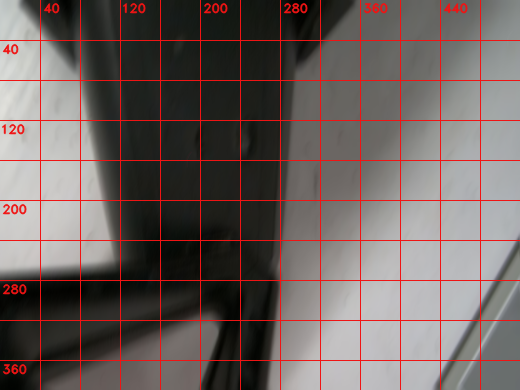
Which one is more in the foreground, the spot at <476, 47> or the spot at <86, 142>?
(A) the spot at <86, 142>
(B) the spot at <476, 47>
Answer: (A)
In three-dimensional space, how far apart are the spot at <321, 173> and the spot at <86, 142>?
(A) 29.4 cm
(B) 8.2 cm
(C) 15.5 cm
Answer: (B)
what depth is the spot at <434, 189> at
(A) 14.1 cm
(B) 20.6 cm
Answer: (A)
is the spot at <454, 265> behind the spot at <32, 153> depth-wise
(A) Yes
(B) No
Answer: (A)
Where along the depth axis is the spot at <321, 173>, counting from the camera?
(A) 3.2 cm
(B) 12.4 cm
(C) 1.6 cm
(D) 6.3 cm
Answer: (B)
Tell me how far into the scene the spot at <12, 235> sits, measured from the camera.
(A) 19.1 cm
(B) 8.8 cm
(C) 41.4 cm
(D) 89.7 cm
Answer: (B)
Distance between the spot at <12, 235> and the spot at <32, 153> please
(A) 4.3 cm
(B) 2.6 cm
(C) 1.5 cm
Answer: (B)
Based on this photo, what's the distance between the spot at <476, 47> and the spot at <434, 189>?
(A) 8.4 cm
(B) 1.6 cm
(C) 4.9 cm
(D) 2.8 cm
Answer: (C)
